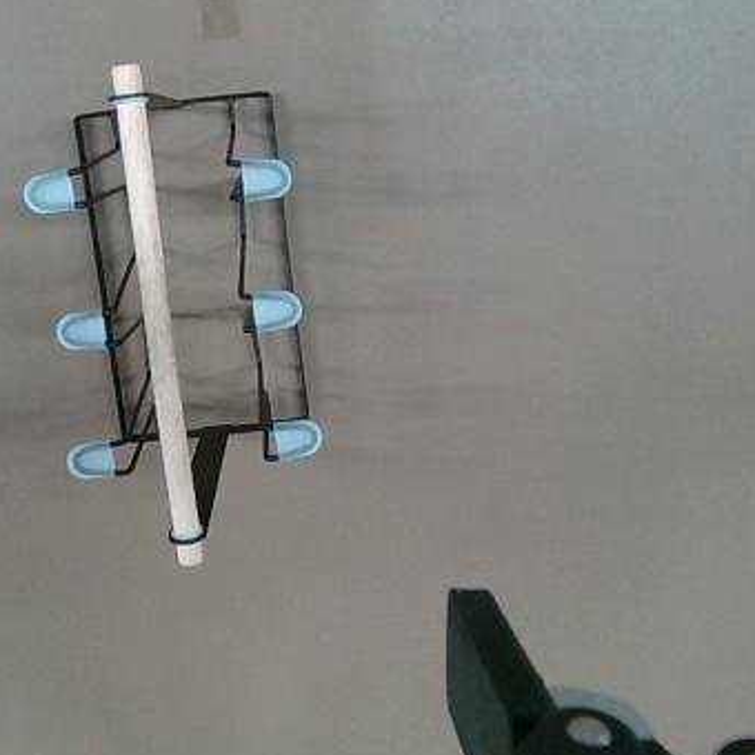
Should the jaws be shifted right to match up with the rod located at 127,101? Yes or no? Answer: No
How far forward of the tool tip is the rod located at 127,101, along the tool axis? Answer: Roughly 24.3 centimeters
